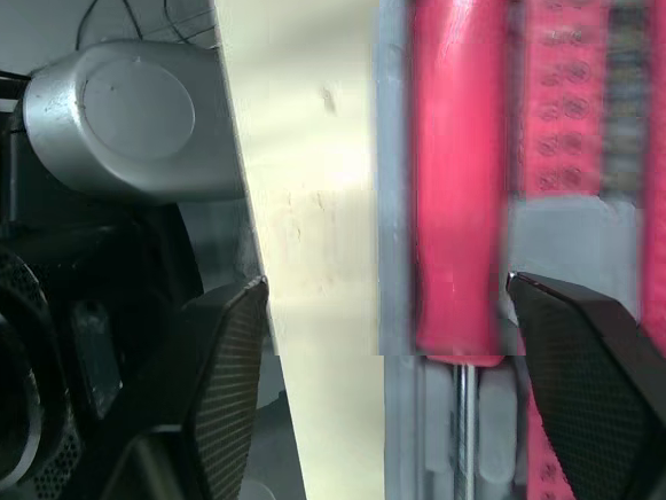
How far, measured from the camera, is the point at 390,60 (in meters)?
0.109

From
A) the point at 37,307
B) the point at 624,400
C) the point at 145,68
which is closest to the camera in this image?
the point at 624,400

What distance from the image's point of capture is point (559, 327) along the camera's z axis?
0.079 meters

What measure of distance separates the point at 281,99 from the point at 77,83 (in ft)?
0.470

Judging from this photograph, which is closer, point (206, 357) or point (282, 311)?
point (206, 357)

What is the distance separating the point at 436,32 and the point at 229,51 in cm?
7.1

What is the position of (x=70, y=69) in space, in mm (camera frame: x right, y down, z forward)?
(-132, -91, 228)

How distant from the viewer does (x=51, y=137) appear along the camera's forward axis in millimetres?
229

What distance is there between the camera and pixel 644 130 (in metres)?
0.096

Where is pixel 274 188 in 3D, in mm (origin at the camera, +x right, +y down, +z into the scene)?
(-19, -19, 145)

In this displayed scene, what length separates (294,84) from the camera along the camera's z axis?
137 millimetres

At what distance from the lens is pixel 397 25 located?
0.353 feet

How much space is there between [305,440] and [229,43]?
132 mm

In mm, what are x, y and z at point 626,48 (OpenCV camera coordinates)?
(65, -44, 96)

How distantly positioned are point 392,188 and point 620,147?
52 millimetres

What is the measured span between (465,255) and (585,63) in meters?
0.050

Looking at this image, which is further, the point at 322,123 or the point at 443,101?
the point at 322,123

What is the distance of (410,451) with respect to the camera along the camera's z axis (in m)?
0.125

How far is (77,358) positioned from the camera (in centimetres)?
19.4

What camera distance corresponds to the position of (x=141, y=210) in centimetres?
27.2

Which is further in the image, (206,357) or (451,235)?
(451,235)

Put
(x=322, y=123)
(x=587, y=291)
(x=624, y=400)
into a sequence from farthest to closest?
(x=322, y=123)
(x=587, y=291)
(x=624, y=400)

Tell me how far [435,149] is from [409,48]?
0.025 m
